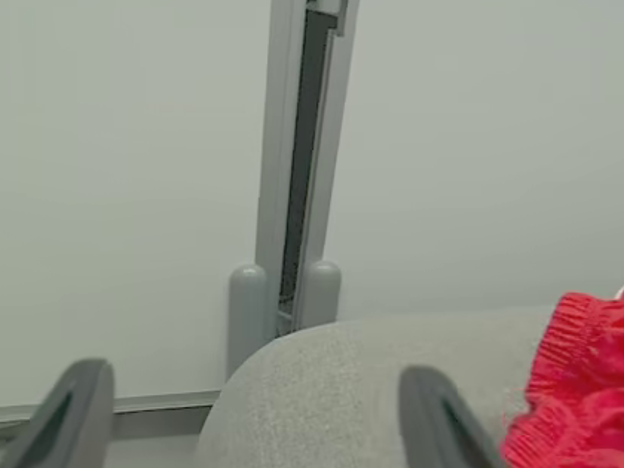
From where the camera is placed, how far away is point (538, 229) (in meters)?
0.82

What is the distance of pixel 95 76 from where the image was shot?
63.7cm

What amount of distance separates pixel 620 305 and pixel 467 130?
0.47 meters

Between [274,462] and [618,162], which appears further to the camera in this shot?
[618,162]

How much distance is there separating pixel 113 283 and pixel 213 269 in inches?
4.02

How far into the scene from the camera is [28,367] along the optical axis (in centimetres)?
74.1

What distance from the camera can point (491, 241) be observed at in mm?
816

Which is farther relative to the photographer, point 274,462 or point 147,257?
point 147,257

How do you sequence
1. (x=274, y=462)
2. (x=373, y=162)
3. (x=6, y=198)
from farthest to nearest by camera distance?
(x=373, y=162) > (x=6, y=198) > (x=274, y=462)

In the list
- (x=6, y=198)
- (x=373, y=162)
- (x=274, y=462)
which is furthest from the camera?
(x=373, y=162)

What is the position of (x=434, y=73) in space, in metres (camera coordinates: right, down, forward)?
(0.112, -0.146, 0.713)

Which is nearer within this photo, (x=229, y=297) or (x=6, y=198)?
(x=6, y=198)

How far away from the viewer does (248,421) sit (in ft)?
1.33

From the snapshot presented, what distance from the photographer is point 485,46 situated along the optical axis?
2.334 ft

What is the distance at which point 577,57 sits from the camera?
73.6 cm

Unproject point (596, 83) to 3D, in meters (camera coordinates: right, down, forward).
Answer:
(0.276, -0.143, 0.754)

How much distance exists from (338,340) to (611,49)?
0.46 meters

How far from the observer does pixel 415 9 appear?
2.237 ft

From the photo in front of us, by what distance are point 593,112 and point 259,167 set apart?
0.34 metres

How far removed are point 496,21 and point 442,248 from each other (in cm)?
23.3

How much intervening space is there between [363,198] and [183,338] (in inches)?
9.51

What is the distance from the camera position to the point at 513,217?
0.81 meters

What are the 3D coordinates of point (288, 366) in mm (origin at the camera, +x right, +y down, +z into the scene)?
(-14, 80, 432)
